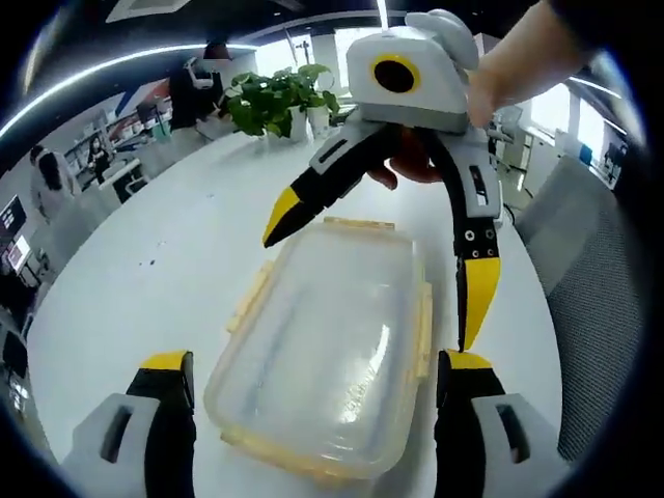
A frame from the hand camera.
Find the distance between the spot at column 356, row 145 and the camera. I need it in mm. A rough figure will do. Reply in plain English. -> The camera is separated from the spot at column 356, row 145 by 156mm.
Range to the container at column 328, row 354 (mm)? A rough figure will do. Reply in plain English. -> Seen from the camera, the container at column 328, row 354 lies at a depth of 175mm.
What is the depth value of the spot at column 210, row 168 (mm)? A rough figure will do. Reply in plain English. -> The camera sees the spot at column 210, row 168 at a depth of 614mm.
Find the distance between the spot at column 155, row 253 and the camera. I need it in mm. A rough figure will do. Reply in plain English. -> The spot at column 155, row 253 sits 313mm from the camera.
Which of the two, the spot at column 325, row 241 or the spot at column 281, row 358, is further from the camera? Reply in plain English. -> Of the spot at column 325, row 241 and the spot at column 281, row 358, the more remote from the camera is the spot at column 325, row 241.
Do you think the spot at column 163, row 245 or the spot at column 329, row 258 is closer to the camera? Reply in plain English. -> Between the spot at column 163, row 245 and the spot at column 329, row 258, the one that comes first in depth is the spot at column 329, row 258.
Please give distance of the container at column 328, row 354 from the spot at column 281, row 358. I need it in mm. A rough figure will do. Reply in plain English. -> Taking depth into account, the container at column 328, row 354 and the spot at column 281, row 358 are 41mm apart.
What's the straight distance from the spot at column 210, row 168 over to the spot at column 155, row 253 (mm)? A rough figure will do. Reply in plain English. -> A string stretched from the spot at column 210, row 168 to the spot at column 155, row 253 would measure 413mm.
